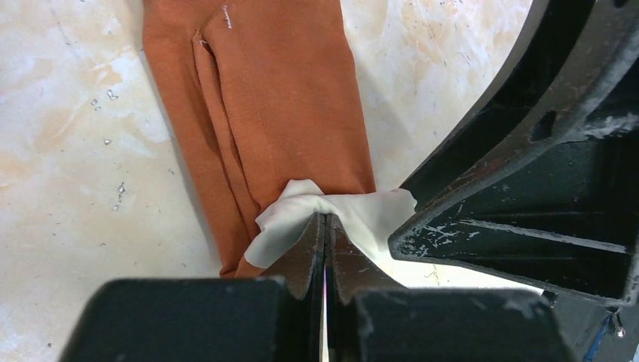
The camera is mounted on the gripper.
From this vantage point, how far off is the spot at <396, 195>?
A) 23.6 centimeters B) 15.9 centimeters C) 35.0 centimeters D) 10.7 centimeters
B
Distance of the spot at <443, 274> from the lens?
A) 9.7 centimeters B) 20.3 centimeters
B
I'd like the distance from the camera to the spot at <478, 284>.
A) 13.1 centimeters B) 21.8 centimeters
B
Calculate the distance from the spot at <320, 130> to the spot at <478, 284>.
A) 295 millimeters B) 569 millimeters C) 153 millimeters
C
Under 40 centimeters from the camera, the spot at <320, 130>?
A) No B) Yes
B
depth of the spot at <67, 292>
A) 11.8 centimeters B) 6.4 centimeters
A
